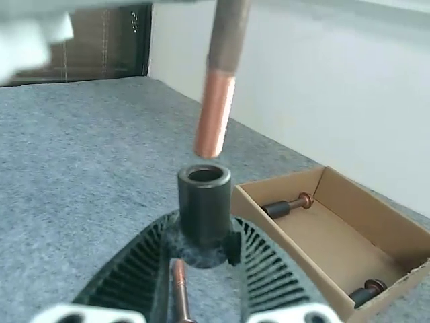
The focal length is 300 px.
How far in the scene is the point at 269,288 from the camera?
8.6 centimetres

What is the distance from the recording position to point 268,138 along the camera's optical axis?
1.846 feet

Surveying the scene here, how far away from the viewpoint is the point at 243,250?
0.334 feet

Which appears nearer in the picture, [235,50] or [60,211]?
[235,50]

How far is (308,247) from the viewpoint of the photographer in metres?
0.322

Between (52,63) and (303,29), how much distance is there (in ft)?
1.595

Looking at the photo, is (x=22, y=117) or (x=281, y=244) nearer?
(x=281, y=244)

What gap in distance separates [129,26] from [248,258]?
718mm

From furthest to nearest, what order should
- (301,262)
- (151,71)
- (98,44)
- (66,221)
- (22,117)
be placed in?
(151,71), (98,44), (22,117), (66,221), (301,262)

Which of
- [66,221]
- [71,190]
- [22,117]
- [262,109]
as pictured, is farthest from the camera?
[262,109]

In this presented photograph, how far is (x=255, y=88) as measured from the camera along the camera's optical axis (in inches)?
22.05

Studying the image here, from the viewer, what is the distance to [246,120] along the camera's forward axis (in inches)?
23.45

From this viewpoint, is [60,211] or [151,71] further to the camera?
[151,71]

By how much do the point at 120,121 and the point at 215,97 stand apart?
0.447 metres

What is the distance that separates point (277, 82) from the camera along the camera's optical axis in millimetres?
526

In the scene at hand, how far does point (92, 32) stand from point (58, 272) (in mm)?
551

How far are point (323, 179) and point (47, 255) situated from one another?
0.312m

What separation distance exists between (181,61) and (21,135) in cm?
37.0

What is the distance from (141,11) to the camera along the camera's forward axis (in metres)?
0.695

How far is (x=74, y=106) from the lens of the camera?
0.537 metres

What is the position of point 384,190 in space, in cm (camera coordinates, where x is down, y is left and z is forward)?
(4.3, -24.0, 45.2)

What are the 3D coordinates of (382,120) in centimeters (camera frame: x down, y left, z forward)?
(-5.8, -22.4, 42.9)

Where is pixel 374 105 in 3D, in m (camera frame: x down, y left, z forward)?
(-0.080, -0.214, 0.431)
